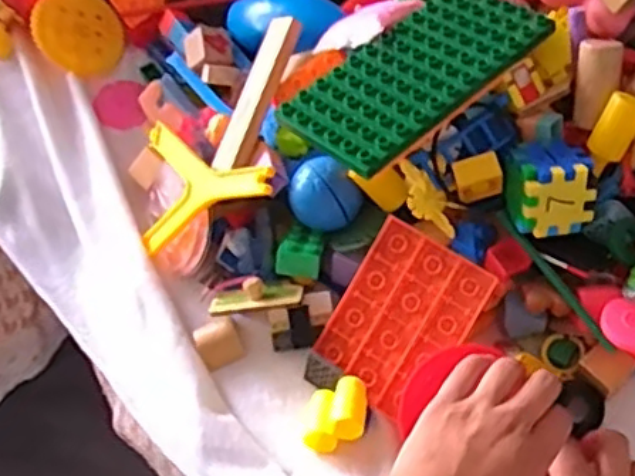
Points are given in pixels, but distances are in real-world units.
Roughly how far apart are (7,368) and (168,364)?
223mm

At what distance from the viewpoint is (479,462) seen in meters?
0.430

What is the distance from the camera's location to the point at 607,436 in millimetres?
493

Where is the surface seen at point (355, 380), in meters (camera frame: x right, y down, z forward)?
(0.029, 0.100, 0.553)

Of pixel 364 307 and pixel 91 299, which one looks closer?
pixel 364 307

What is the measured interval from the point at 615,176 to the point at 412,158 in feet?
0.480

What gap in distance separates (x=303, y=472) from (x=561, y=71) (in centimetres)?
34.5

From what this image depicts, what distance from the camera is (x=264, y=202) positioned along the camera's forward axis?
2.003 feet

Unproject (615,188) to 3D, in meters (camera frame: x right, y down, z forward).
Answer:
(0.213, -0.035, 0.542)

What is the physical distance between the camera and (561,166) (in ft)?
1.686

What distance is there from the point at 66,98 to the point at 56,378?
45.9cm

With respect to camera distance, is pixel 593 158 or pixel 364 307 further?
pixel 364 307

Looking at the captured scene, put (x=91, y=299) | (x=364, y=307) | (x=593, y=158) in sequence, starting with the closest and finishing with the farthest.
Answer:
1. (x=593, y=158)
2. (x=364, y=307)
3. (x=91, y=299)

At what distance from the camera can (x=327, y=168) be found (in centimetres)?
59.5

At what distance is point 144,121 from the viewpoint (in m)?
0.741

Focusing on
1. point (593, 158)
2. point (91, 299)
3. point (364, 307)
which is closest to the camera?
point (593, 158)

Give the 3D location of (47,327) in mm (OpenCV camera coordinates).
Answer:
(-240, 82, 759)

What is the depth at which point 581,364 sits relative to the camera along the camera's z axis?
541 mm

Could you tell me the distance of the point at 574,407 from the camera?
527 mm

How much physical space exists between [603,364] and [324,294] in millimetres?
210

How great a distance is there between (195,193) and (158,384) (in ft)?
0.473

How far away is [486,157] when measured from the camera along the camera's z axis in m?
0.541

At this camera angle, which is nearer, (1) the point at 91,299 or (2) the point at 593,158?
(2) the point at 593,158
